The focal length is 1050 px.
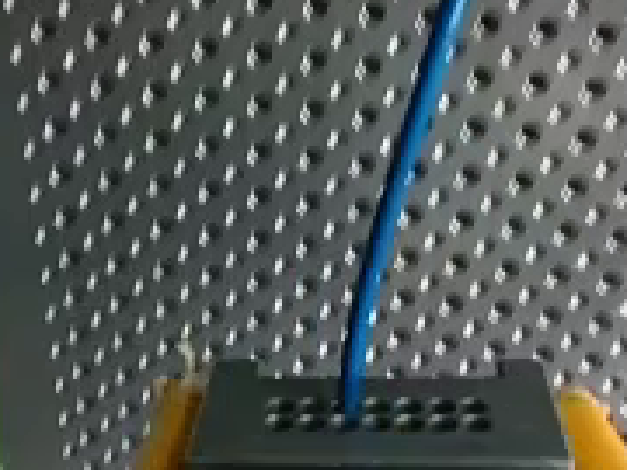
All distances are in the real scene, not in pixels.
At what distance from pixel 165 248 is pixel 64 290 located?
52 millimetres

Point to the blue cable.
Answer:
(419, 120)

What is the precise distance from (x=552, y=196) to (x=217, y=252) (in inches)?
5.36

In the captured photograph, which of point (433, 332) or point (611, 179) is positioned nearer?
point (611, 179)

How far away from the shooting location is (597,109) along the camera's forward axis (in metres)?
0.372

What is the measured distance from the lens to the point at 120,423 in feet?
1.598

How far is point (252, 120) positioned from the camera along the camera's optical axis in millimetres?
397

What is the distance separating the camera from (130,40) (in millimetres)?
389

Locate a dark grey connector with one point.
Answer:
(377,440)

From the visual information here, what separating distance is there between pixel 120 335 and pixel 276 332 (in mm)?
71

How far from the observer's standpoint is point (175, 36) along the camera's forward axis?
38.5cm

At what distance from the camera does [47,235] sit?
0.444 metres

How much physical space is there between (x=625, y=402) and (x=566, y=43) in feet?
0.537

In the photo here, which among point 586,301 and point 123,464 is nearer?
point 586,301

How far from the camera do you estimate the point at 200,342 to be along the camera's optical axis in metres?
0.455

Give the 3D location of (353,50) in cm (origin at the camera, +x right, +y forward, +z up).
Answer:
(1.4, 37.6, 6.6)

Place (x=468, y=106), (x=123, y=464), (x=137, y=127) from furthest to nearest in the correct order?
1. (x=123, y=464)
2. (x=137, y=127)
3. (x=468, y=106)

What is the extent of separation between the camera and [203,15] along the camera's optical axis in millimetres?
379

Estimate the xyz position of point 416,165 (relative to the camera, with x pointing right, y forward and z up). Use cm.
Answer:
(4.0, 40.2, 2.7)
